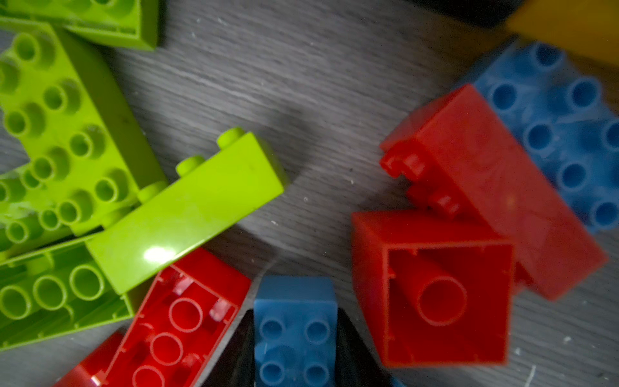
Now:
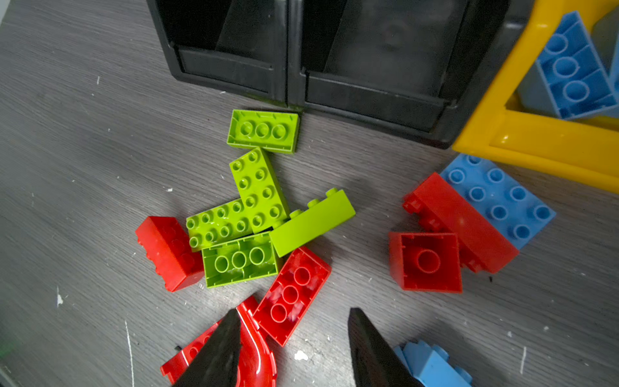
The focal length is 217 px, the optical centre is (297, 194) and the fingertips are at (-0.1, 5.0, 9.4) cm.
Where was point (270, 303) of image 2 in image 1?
[129, 367]
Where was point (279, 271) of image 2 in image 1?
[135, 311]
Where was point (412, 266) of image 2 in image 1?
[408, 314]
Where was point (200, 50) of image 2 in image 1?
out of view
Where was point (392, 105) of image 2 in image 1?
out of view
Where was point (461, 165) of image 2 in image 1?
[513, 72]
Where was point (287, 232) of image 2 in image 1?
[132, 236]
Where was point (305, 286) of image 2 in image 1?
[194, 332]
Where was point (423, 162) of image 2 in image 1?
[422, 72]
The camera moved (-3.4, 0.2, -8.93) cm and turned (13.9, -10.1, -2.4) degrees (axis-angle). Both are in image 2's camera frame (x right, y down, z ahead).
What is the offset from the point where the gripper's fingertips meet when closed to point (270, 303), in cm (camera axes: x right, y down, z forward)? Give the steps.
In image 1: (129, 367)
Lens distortion: small
Corrected for the turn = (129, 367) rotated by (-13.9, 10.1, 2.4) degrees = (143, 434)
Shift in y = 434 − 303 = 131 px
Pixels from centre = 434 − 194 = 240 px
Depth = (focal length × move down − pixels from centre × move ahead) / shift = (217 × 0.2 − 240 × (-8.93)) / 131 = (43.4 − (-2143.2)) / 131 = 2186.6 / 131 = 16.7 cm
Right of the camera ≈ -2.0 cm
Down from the camera ≈ 7.8 cm
Offset = (right, down, depth) − fingertips = (-2.0, 7.8, 16.7) − (-0.1, 5.0, 9.4) = (-1.9, 2.8, 7.3) cm
Would the fingertips close on that exact spot? no
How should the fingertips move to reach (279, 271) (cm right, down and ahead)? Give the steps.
In image 1: (135, 311)
Lens distortion: small
Corrected for the turn = (135, 311) rotated by (-13.9, 10.1, 2.4) degrees = (162, 363)
Shift in x = 162 − 279 = -117 px
Pixels from centre = 162 − 297 = -135 px
Depth = (focal length × move right − pixels from centre × move ahead) / shift = (217 × (-3.4) − (-135) × (-8.93)) / (-117) = (-737.8 − 1205.55) / (-117) = -1943.35 / (-117) = 16.6 cm
Right of the camera ≈ -1.4 cm
Down from the camera ≈ 5.5 cm
Offset = (right, down, depth) − fingertips = (-1.4, 5.5, 16.6) − (-0.1, 5.0, 9.4) = (-1.3, 0.5, 7.2) cm
Would the fingertips close on that exact spot? no
